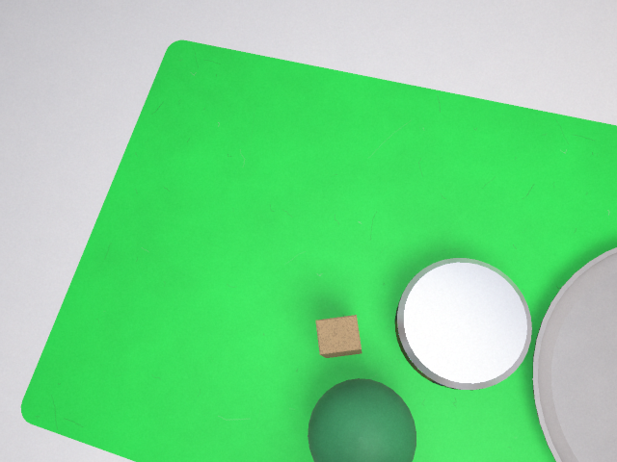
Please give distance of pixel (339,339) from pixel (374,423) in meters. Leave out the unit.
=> 0.052
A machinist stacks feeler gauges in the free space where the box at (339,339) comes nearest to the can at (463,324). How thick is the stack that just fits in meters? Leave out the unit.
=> 0.025
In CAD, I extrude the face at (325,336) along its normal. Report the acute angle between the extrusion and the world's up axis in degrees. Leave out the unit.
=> 0
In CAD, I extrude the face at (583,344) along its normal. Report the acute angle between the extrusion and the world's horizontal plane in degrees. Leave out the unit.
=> 90
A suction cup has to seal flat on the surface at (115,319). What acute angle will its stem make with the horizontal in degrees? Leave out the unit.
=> 90
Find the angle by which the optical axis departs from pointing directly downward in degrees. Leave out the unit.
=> 17
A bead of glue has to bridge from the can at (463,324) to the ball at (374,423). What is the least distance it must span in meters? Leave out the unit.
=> 0.021
